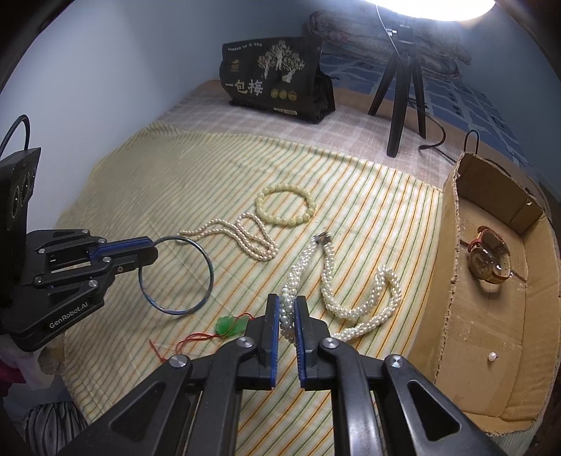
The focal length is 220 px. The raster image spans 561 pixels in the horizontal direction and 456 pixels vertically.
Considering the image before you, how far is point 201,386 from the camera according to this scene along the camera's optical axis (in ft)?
0.197

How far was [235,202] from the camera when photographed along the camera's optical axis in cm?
23.5

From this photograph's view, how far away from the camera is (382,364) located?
0.066m

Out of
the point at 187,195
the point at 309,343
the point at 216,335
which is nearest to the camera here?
the point at 309,343

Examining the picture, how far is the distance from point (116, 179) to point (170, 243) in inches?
9.38

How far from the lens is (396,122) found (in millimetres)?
237

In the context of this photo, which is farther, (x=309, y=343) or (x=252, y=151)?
(x=252, y=151)

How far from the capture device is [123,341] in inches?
6.52

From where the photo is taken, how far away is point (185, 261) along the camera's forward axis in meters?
0.204

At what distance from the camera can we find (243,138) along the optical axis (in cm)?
29.8

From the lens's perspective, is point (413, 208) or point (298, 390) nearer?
point (298, 390)

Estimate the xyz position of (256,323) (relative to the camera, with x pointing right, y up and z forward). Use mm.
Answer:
(-12, -37, 95)

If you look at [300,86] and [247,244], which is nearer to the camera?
[247,244]

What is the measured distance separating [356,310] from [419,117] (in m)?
0.332

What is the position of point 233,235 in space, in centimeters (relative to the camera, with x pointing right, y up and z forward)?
(-4.8, 0.9, 21.0)

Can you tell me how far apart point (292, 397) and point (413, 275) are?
145 mm

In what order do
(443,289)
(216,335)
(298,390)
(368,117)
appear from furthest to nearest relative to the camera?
(368,117) → (216,335) → (298,390) → (443,289)

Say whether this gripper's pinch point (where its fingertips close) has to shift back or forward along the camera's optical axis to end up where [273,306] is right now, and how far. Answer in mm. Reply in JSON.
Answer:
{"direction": "back", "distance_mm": 22}

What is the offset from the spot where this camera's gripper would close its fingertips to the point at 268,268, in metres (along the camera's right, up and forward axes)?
(-0.014, 0.015, 0.061)

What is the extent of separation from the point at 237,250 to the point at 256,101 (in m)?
0.300

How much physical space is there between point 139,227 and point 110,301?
102 millimetres

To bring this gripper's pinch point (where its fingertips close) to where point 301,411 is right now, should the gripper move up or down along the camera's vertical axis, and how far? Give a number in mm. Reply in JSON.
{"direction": "down", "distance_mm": 89}

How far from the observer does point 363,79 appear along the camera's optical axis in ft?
1.535

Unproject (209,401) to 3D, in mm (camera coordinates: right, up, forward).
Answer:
(-20, -44, 46)

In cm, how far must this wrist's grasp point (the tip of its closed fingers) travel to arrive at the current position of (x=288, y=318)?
1.6

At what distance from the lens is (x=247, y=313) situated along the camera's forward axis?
17.1cm

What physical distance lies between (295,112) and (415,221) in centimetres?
25.7
